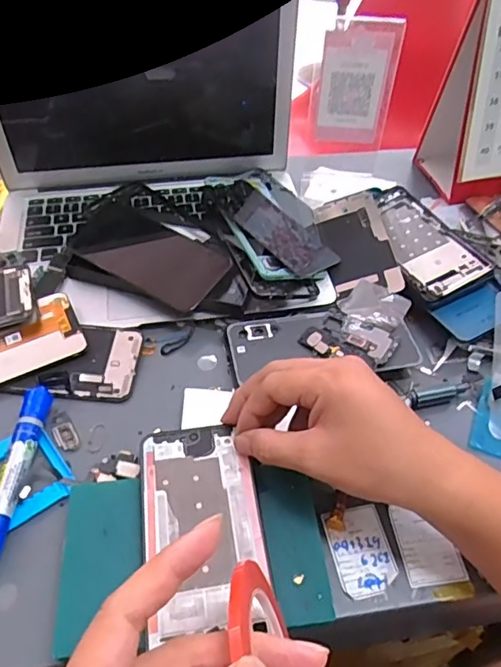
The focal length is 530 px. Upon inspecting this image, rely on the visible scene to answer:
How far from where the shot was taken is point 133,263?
1.700 feet

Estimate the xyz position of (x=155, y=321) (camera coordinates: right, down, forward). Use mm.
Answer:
(-87, -11, 488)

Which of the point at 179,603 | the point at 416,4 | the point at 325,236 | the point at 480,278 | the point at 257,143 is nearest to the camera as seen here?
the point at 179,603

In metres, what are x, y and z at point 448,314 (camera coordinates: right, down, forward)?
(0.180, -0.018, 0.482)

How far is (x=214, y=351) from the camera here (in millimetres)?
473

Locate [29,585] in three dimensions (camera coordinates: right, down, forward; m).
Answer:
(-0.143, 0.163, 0.342)

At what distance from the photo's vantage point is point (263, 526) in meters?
0.351

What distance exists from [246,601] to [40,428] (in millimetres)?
236

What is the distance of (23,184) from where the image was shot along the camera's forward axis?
1.983 feet

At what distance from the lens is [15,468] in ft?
1.223

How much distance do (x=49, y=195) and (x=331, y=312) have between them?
0.349 meters

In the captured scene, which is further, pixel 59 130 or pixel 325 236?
pixel 59 130

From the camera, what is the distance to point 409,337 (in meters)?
0.465

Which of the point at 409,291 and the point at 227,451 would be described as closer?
the point at 227,451

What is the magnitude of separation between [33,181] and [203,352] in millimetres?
307

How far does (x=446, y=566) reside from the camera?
13.83 inches

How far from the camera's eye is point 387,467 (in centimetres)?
31.1

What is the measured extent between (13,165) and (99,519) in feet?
1.362

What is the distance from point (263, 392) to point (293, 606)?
0.134 meters

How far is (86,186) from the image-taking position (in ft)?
2.042

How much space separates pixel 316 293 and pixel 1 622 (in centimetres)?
35.8

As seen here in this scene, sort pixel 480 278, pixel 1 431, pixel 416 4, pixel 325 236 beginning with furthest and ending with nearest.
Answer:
1. pixel 416 4
2. pixel 325 236
3. pixel 480 278
4. pixel 1 431

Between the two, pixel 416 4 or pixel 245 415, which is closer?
pixel 245 415
